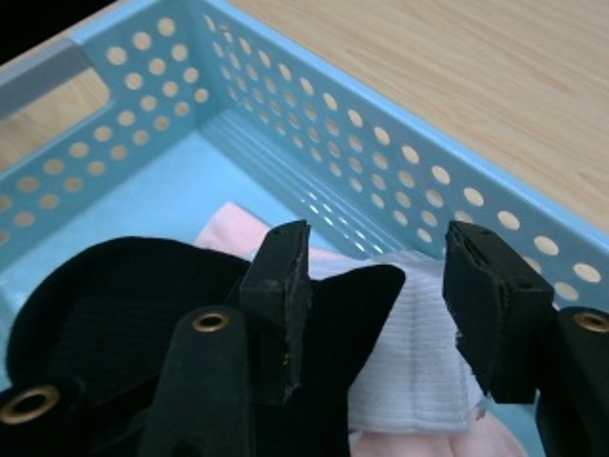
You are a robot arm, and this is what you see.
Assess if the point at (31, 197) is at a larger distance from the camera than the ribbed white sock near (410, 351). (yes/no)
yes
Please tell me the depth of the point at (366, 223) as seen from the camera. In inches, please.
8.8
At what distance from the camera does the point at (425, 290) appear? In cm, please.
17.4
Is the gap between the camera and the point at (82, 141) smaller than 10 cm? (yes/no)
no
